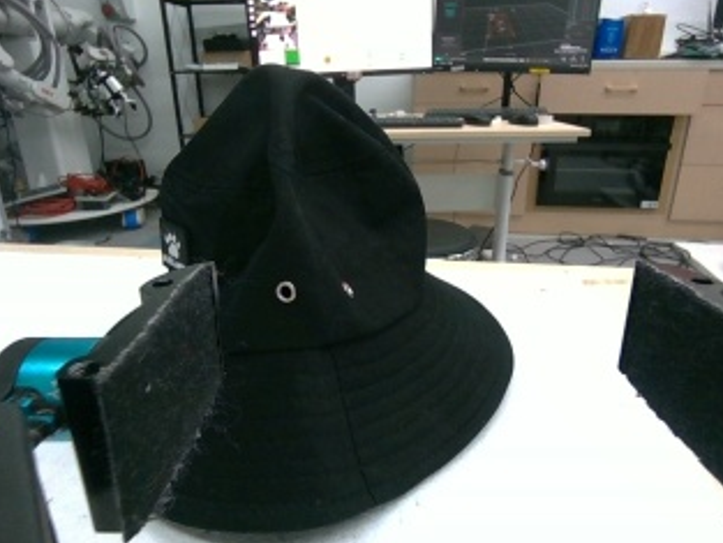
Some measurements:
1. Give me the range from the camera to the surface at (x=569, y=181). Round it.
The distance from the camera to the surface at (x=569, y=181) comes out to 2.6 m.
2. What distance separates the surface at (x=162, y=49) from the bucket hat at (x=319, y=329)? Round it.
Straight-line distance, the surface at (x=162, y=49) to the bucket hat at (x=319, y=329): 3.5 m.
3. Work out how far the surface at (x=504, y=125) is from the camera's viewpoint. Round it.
The distance between the lens and the surface at (x=504, y=125) is 1.6 m.
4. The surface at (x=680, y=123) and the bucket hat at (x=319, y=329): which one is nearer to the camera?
When the surface at (x=680, y=123) and the bucket hat at (x=319, y=329) are compared by distance to the camera, the closer is the bucket hat at (x=319, y=329).
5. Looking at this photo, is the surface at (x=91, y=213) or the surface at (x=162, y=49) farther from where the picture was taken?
As for the surface at (x=91, y=213) and the surface at (x=162, y=49), the farther away is the surface at (x=162, y=49).
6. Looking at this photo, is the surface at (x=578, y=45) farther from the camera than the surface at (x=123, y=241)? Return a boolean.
false
